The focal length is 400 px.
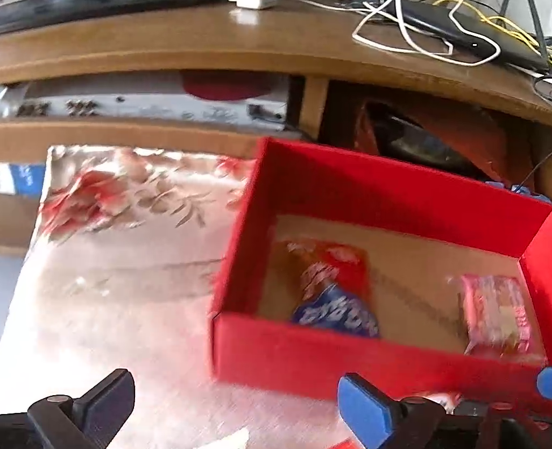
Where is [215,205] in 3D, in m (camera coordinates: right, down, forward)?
(-0.055, -0.017, 0.363)

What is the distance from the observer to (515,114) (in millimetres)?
362

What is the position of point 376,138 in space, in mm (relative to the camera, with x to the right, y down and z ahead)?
(120, -105, 467)

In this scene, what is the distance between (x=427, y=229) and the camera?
0.354m

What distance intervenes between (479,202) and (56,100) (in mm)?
455

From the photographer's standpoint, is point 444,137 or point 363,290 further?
point 444,137

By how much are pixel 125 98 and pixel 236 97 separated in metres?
0.120

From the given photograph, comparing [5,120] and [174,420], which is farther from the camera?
[5,120]

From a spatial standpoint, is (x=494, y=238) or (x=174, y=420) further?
(x=494, y=238)

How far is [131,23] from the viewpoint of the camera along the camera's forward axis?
1.318ft

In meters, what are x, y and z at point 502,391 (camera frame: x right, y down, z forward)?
(0.137, 0.092, 0.196)

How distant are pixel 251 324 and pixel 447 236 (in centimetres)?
24.5

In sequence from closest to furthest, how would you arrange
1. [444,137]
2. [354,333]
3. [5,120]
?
[354,333] → [5,120] → [444,137]

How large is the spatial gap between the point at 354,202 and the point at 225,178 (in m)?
0.124

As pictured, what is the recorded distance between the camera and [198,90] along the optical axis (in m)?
0.401

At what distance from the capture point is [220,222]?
0.346 m

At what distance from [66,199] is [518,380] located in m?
0.397

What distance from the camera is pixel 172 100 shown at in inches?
15.64

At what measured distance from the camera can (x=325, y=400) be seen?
231 millimetres

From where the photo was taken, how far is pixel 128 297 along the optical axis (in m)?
0.272

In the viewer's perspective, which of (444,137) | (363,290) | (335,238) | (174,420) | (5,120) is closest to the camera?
(174,420)

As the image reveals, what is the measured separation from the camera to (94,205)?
1.125ft

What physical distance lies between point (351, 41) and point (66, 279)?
1.160ft
